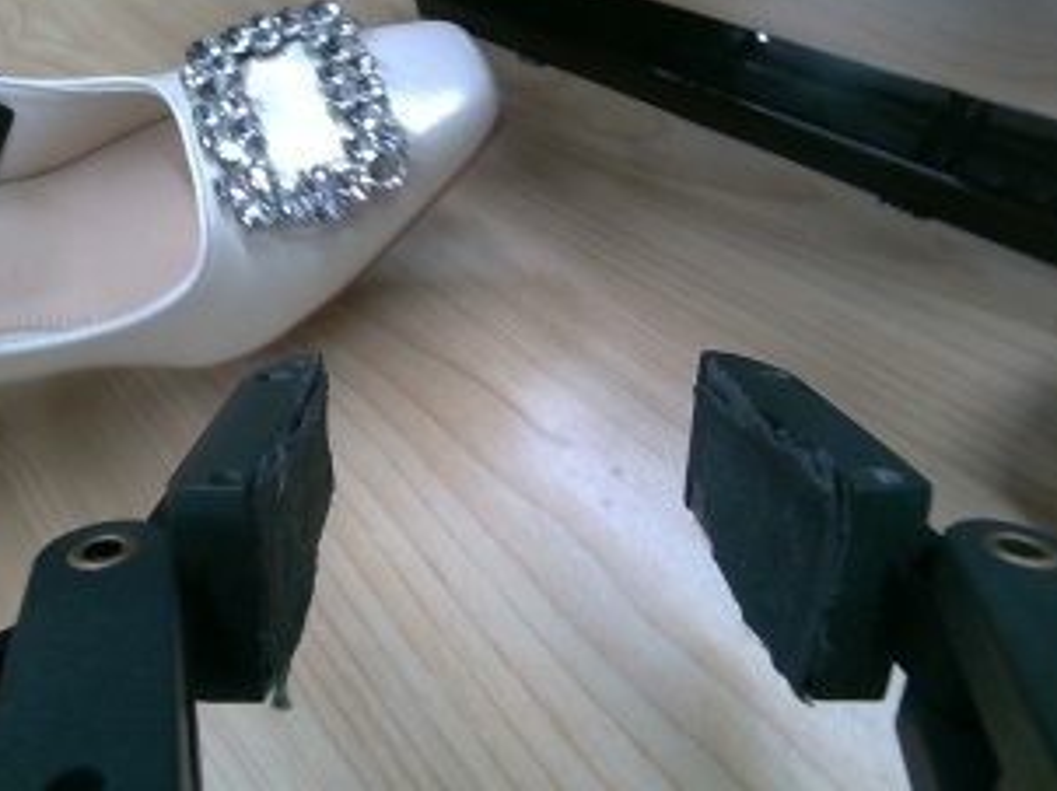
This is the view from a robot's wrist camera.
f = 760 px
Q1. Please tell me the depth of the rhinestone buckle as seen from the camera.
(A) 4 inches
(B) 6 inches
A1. B

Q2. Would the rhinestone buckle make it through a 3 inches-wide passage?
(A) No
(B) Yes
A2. B

